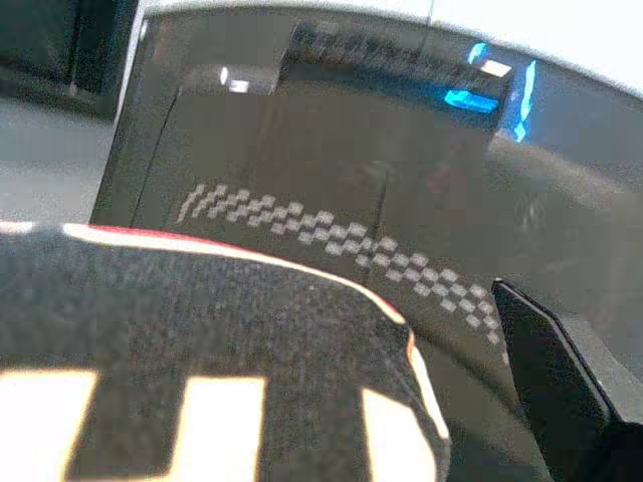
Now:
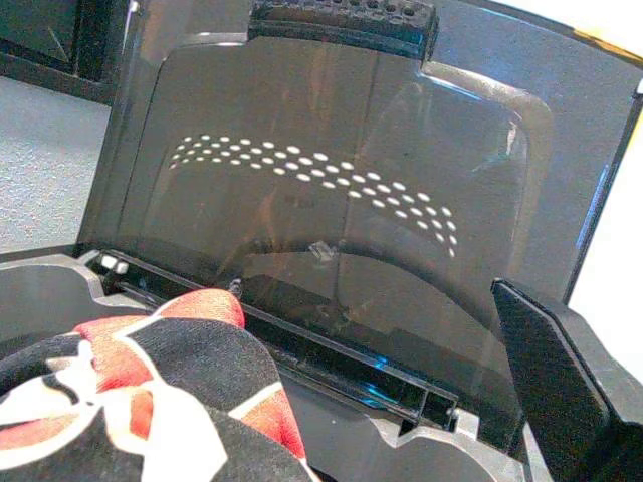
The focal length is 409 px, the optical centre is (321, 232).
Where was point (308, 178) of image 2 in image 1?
[338, 252]
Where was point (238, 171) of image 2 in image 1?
[256, 235]
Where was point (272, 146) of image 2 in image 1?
[300, 211]
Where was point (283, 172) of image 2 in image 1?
[310, 243]
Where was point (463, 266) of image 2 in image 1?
hidden
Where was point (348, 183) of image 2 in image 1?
[388, 266]
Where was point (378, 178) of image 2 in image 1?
[424, 265]
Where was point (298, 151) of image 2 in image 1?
[331, 221]
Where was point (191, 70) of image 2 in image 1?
[208, 109]
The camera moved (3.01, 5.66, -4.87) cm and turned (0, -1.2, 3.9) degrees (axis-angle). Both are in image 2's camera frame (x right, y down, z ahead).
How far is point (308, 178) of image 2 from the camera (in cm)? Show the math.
Match in image 1: (338, 252)
Lens distortion: small
Without the rotation = (338, 252) rotated by (0, 1.2, -3.9) degrees = (348, 251)
Shift in y = 251 - 178 = 73 px
Pixels from centre = 251 - 232 = 19 px
Depth = (focal length · move down - pixels from centre · move ahead) / shift = (409 · 5.66 - 19 · (-4.87)) / 73 = (2314.94 - (-92.53)) / 73 = 2407.47 / 73 = 33.0 cm
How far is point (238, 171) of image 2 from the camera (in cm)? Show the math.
Match in image 1: (256, 235)
Lens distortion: small
Without the rotation = (256, 235) rotated by (0, 1.2, -3.9) degrees = (265, 239)
Shift in y = 239 - 171 = 68 px
Pixels from centre = 239 - 232 = 7 px
Depth = (focal length · move down - pixels from centre · move ahead) / shift = (409 · 5.66 - 7 · (-4.87)) / 68 = (2314.94 - (-34.09)) / 68 = 2349.03 / 68 = 34.5 cm
